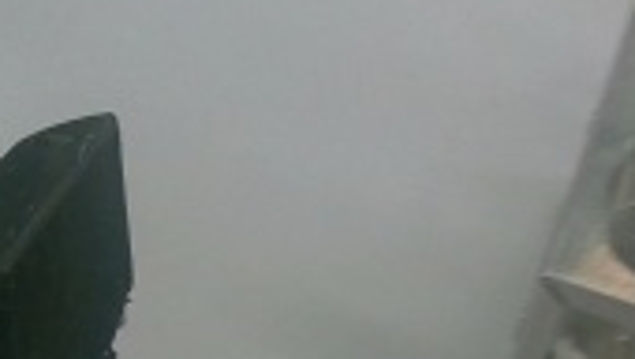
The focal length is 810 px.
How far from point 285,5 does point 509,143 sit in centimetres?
11.0

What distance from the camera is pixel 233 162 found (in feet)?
0.87

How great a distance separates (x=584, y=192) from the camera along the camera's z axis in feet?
0.52

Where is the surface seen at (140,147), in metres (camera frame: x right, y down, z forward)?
(-0.058, -0.011, 0.270)

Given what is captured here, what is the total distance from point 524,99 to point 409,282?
0.302 ft

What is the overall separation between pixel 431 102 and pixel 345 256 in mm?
75

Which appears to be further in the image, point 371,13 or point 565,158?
point 371,13

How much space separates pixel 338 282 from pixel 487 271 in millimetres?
43

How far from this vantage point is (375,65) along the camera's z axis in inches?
11.79

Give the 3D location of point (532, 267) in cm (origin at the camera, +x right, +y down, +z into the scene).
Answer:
(6.3, 2.6, 23.5)

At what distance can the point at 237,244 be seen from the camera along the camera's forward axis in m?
0.24

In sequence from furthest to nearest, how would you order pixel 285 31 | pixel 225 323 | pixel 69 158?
pixel 285 31, pixel 225 323, pixel 69 158

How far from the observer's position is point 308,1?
327mm

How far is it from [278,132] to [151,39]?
72mm

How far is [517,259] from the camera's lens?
0.24 meters

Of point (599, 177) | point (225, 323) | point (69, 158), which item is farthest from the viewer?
point (225, 323)

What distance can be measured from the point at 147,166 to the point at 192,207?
24 millimetres

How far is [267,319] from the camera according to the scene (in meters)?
0.22

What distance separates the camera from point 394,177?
10.26 inches

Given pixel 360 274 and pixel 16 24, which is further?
pixel 16 24

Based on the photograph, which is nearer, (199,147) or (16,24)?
(199,147)

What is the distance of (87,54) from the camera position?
0.997 ft

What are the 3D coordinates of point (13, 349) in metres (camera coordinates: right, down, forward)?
(-0.026, 0.015, 0.070)
